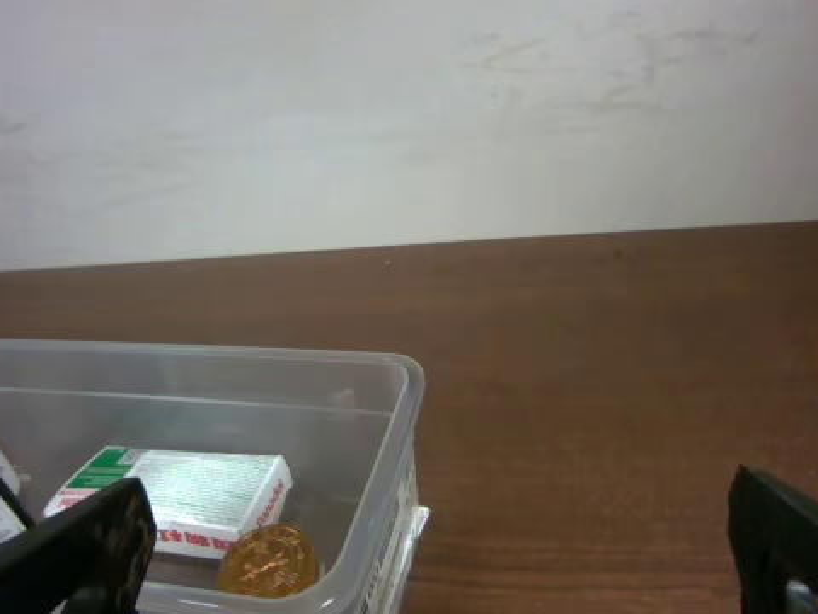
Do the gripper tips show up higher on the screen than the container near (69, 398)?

no

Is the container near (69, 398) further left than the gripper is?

yes

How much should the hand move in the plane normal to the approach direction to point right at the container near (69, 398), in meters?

left 0.212 m / down 0.118 m

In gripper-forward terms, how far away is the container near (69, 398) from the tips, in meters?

about 0.205 m

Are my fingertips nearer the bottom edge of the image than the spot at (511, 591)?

no

